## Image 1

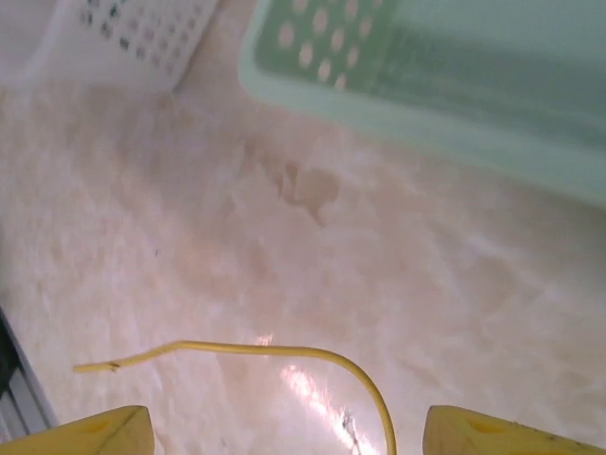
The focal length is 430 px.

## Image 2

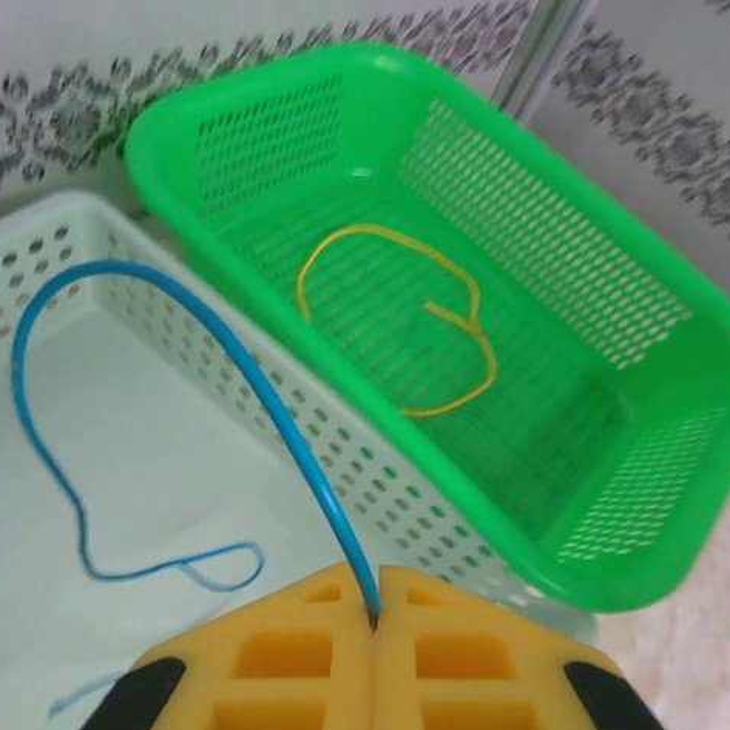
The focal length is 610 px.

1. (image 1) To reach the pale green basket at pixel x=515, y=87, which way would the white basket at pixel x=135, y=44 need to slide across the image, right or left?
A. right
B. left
A.
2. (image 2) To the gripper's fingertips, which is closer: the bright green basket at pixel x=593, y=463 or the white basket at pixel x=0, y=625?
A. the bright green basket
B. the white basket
B.
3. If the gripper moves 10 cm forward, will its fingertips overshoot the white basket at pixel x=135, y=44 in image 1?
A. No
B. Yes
A.
